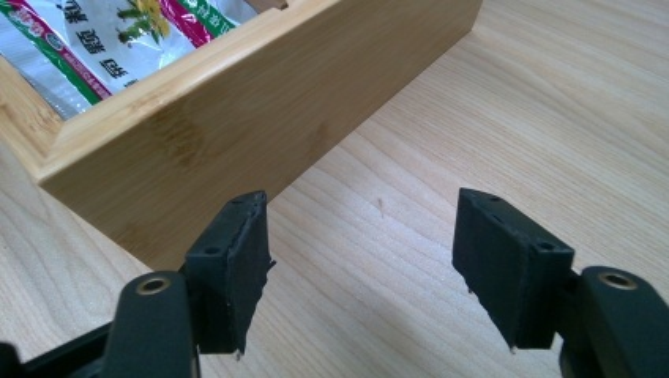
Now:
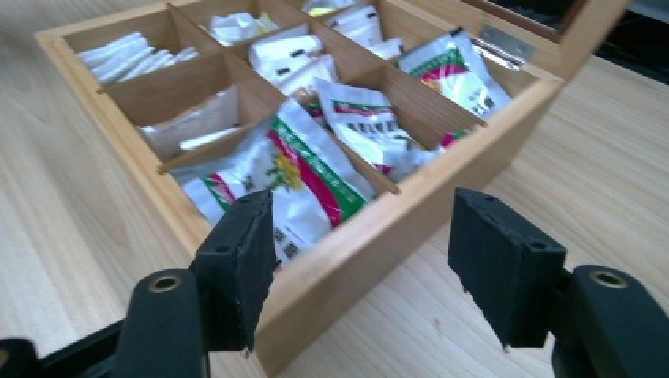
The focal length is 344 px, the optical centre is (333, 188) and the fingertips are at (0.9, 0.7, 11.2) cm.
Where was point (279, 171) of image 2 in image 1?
[141, 15]
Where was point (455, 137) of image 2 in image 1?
out of view
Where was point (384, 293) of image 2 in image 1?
[316, 178]
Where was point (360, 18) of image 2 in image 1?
out of view
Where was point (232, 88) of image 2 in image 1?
out of view
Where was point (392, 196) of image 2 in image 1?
[276, 11]
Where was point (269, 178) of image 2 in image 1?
[123, 22]
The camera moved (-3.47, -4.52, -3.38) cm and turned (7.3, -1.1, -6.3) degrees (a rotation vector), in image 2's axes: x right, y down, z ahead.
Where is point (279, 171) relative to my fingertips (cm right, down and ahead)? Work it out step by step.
In image 1: (141, 15)
Lens distortion: small
Corrected for the turn = (141, 15) rotated by (-7.3, 1.1, 6.3) degrees = (176, 50)
Shift in y = 50 - 171 = -121 px
Pixels from centre = 50 - 188 = -138 px
Depth = (focal length * move down - pixels from centre * move ahead) / shift = (344 * (-4.52) - (-138) * (-3.38)) / (-121) = (-1554.88 - 466.44) / (-121) = -2021.32 / (-121) = 16.7 cm
Right of the camera = (x - centre x) * depth / focal length = (279 - 333) * 16.7 / 344 = -2.6 cm
Down from the camera = (y - centre y) * depth / focal length = (171 - 188) * 16.7 / 344 = -0.8 cm
From the fingertips = (right, down, depth) - fingertips = (-2.6, -0.8, 16.7) - (0.9, 0.7, 11.2) = (-3.5, -1.5, 5.5) cm
Between the fingers? no
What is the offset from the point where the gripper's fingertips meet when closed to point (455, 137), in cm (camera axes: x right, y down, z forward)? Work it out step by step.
In image 1: out of view, so can't triangulate
Depth: about 17.0 cm
Right of the camera = (x - centre x) * depth / focal length = (455 - 333) * 17.0 / 344 = 6.0 cm
Down from the camera = (y - centre y) * depth / focal length = (137 - 188) * 17.0 / 344 = -2.5 cm
From the fingertips = (right, down, depth) - fingertips = (6.0, -2.5, 17.0) - (0.9, 0.7, 11.2) = (5.1, -3.2, 5.8) cm
Between the fingers? no
